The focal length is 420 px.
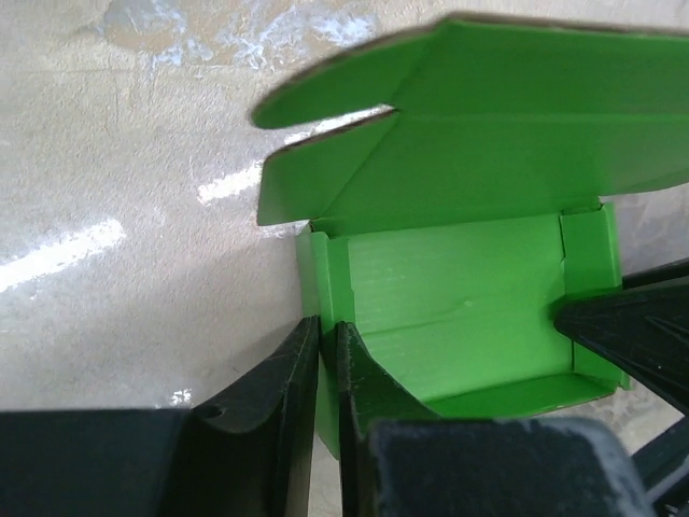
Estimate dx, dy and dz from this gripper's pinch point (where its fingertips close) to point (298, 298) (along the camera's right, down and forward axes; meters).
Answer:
(-0.013, -0.010, 0.017)

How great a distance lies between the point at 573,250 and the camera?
0.190 m

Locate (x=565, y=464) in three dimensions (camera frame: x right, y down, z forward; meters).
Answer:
(0.016, 0.015, 0.031)

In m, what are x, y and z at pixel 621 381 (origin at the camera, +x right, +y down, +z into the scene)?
(0.115, 0.051, 0.177)

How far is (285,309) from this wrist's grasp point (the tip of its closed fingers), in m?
0.024

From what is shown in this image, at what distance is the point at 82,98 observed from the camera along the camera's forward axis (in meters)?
0.143

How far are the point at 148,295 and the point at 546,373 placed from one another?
0.172m

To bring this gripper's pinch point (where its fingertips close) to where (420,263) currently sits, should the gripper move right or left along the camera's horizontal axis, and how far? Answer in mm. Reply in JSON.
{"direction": "right", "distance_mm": 36}

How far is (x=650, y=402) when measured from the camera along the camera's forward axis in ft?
0.712

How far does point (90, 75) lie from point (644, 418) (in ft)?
0.957

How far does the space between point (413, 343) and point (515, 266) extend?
58 millimetres

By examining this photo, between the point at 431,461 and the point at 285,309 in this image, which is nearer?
the point at 431,461

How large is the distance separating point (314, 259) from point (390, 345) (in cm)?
5.4

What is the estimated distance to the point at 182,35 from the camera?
0.495 feet

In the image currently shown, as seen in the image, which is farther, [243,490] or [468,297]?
[468,297]

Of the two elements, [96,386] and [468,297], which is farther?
[468,297]

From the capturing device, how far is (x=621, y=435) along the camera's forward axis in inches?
1.27

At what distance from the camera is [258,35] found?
0.158 m

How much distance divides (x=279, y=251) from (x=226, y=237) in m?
0.020

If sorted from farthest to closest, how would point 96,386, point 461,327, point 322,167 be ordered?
point 461,327 > point 96,386 > point 322,167

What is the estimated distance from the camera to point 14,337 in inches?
5.48

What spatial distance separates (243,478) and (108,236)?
0.379 feet

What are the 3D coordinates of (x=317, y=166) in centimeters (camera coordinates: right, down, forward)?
(-0.8, -2.1, 9.2)

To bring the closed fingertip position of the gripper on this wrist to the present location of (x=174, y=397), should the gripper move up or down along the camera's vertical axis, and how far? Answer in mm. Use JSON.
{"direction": "down", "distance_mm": 26}

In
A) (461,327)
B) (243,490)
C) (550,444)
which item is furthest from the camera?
(461,327)

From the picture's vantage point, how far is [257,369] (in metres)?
0.097

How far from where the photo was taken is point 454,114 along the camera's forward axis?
0.071 metres
